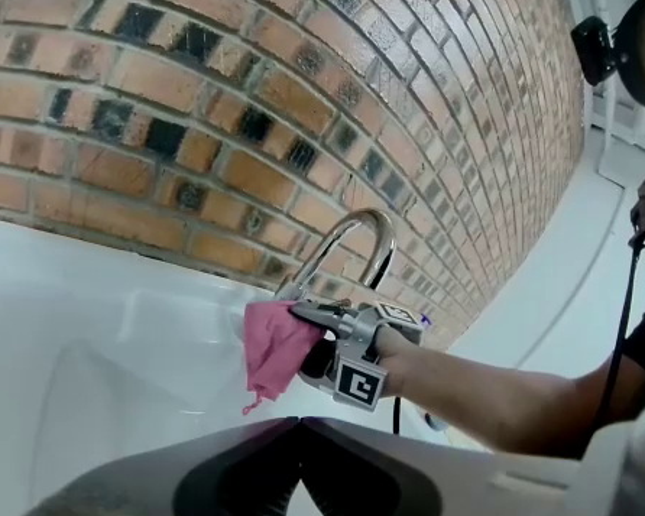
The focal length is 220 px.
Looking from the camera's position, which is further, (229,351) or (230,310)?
(230,310)

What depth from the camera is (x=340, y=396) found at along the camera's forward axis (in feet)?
0.752

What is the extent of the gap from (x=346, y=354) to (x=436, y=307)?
2.375ft

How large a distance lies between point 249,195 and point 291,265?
0.499ft

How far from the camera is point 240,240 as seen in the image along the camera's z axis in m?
0.340

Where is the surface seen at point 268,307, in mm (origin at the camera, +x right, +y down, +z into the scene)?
(-83, 75, 323)

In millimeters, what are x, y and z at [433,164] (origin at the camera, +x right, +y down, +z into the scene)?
(234, -204, 447)

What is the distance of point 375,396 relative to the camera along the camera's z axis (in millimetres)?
206

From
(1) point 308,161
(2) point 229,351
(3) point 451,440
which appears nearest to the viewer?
(2) point 229,351

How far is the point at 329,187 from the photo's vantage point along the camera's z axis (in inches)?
14.57

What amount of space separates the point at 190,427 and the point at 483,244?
99.0cm

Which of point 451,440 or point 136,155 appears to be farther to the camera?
point 451,440

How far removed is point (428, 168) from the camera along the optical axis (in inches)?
17.62

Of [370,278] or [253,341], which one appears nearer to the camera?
[370,278]

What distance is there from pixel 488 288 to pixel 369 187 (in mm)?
1016

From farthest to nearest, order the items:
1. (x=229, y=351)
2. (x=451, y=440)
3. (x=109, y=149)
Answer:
(x=451, y=440)
(x=229, y=351)
(x=109, y=149)

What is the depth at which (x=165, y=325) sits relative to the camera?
9.73 inches

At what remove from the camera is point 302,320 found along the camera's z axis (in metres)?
0.310

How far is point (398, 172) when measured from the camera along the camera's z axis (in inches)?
16.49

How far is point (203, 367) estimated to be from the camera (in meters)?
0.257

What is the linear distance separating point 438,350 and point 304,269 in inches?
48.76

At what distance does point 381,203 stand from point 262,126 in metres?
0.258

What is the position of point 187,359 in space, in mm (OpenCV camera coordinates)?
(-189, 137, 246)
